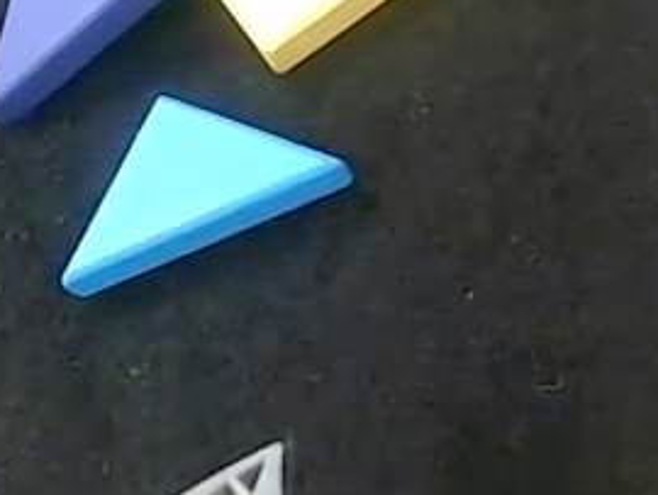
Q1. The blue triangle located at (193, 191) — depth? [m]
A1. About 0.172 meters

Q2. How far is the surface at (210, 20) located from the blue triangle located at (193, 191)? [m]
A2. About 0.036 meters

Q3. How much distance lies between the surface at (300, 164) and the surface at (539, 115), point to point? [m]
A3. About 0.037 meters

Q4. Could you estimate how far the surface at (210, 20) is from the camera? [m]
A4. About 0.192 meters

Q5. distance from camera to the surface at (430, 247)? [m]
A5. About 0.168 meters

